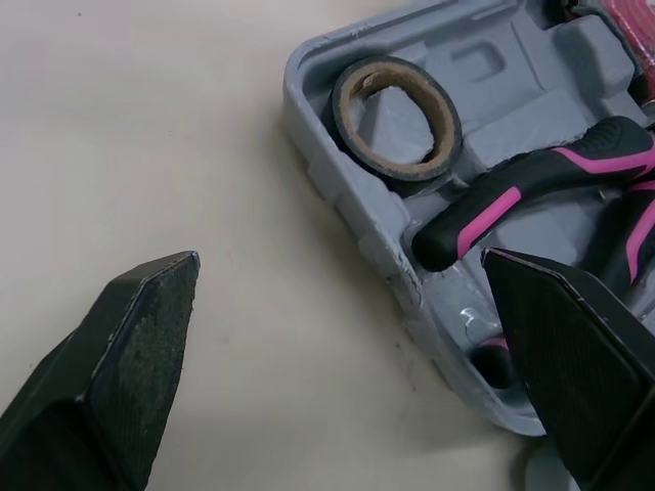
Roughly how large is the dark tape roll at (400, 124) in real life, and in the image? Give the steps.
Physical size ≈ 4.2 cm
Edges: (346, 70), (446, 169)
Size in pixels = √((446 − 346)² + (169 − 70)²) = 141 px
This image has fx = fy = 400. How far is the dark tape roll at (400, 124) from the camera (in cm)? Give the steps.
Distance from the camera = focal length × physical size ÷ size in pixels = 400 × 4.2 ÷ 141 = 11.9 cm
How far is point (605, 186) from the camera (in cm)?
14.2
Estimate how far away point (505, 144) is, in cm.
12.9
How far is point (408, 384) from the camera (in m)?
0.115
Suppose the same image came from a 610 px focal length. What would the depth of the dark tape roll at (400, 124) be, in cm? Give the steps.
Distance from the camera = focal length × physical size ÷ size in pixels = 610 × 4.2 ÷ 141 = 18.2 cm
